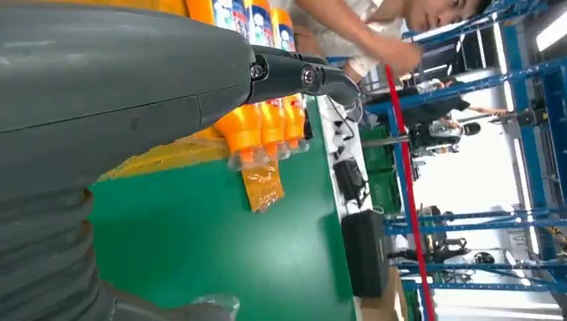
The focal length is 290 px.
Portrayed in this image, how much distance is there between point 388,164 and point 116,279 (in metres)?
2.030

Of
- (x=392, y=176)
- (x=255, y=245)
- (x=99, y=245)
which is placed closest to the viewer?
(x=99, y=245)

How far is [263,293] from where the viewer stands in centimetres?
47.9

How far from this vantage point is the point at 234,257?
1.430ft

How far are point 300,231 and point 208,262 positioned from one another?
268mm

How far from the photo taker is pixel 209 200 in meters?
0.411

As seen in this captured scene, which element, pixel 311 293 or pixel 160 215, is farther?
pixel 311 293

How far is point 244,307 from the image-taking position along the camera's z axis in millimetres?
435

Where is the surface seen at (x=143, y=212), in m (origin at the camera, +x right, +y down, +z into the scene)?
(-0.162, 0.058, 0.321)

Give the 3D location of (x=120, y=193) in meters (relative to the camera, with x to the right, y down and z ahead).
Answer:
(-0.176, 0.034, 0.301)

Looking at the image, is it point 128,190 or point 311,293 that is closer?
point 128,190

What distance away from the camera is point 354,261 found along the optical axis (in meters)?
0.817

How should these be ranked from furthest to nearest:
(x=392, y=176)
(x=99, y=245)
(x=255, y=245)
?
1. (x=392, y=176)
2. (x=255, y=245)
3. (x=99, y=245)

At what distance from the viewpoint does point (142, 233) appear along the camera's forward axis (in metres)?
0.316

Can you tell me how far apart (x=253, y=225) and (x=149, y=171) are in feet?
0.687

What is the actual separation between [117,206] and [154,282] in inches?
3.75

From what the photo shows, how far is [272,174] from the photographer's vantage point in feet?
1.800

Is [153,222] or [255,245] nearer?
[153,222]

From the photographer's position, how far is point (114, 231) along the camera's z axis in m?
0.290

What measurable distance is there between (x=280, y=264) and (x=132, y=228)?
0.303 m

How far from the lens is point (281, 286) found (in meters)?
0.529

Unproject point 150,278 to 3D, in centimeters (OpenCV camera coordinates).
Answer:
(-15.1, 12.9, 31.4)

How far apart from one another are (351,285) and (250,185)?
520mm
